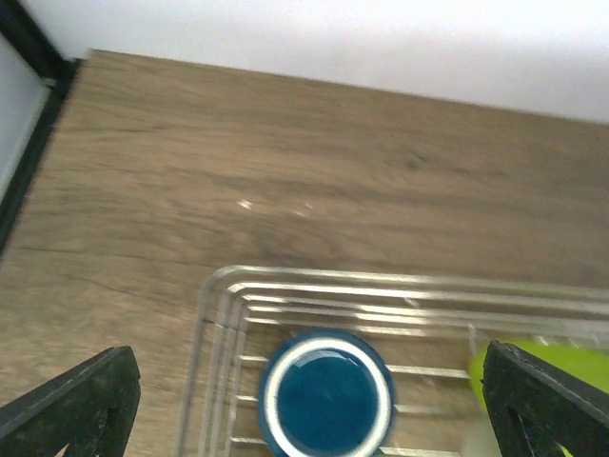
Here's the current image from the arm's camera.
The depth of the small bowl seen at (x=326, y=395) is 21.3 centimetres.
In the gripper's camera frame, the direction toward the small bowl seen at (x=326, y=395) is down.
The side-to-side move that centers the gripper on the small bowl seen at (x=326, y=395) is 1.0 centimetres right.
